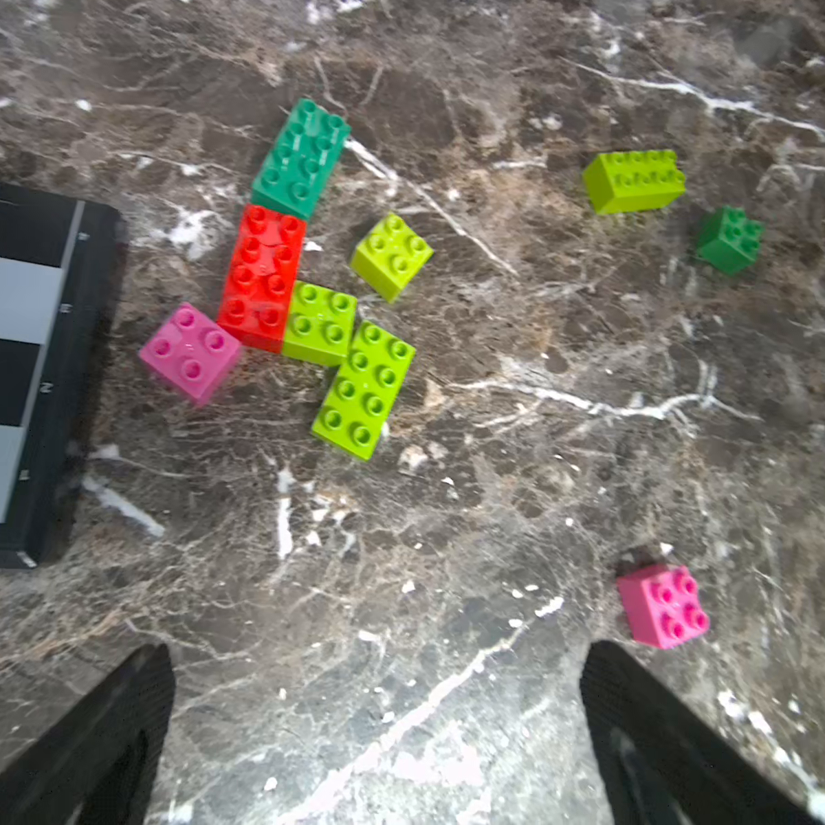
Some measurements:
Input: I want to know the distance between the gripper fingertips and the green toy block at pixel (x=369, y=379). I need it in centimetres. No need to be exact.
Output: 15 centimetres.
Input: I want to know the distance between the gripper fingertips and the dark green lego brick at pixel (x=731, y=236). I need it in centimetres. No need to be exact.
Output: 38 centimetres.
